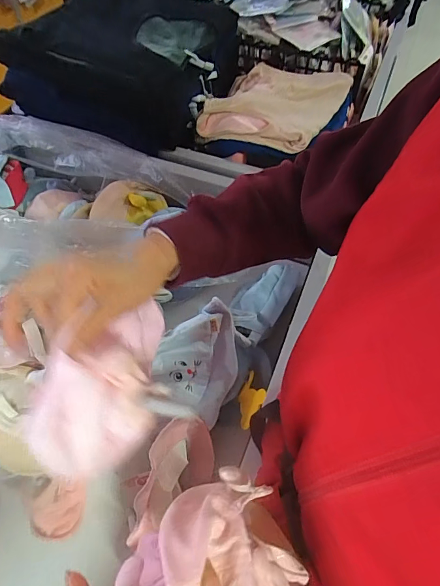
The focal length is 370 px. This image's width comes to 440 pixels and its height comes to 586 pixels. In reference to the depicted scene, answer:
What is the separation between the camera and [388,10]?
1.153m

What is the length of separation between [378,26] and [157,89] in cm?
79.2

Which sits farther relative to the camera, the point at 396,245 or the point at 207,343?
the point at 207,343

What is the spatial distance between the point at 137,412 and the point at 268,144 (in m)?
0.635

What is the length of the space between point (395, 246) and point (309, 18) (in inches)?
41.58

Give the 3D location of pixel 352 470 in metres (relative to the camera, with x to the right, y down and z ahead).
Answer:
(0.076, 0.101, 0.212)

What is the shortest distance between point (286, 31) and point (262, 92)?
0.964 ft

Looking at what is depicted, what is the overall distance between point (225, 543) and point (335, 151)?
0.330 m

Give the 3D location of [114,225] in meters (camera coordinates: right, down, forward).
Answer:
(-0.149, -0.096, 0.525)

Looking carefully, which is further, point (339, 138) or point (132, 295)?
point (339, 138)

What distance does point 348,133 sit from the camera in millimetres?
346

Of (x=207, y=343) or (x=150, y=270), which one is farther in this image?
(x=207, y=343)

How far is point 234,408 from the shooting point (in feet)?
2.015

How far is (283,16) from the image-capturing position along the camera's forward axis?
98.6 centimetres

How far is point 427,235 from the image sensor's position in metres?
0.207

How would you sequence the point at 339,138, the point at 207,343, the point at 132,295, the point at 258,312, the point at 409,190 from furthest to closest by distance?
the point at 258,312 > the point at 207,343 > the point at 339,138 > the point at 132,295 > the point at 409,190

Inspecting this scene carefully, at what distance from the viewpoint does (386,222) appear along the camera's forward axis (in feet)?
0.774

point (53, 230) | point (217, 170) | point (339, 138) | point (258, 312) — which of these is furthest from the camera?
point (217, 170)

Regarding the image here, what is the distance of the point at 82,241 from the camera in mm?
517

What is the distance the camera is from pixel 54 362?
10.33 inches

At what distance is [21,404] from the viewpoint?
511mm

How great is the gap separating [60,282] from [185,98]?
667mm

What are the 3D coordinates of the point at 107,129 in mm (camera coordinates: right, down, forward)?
(-234, -341, 771)
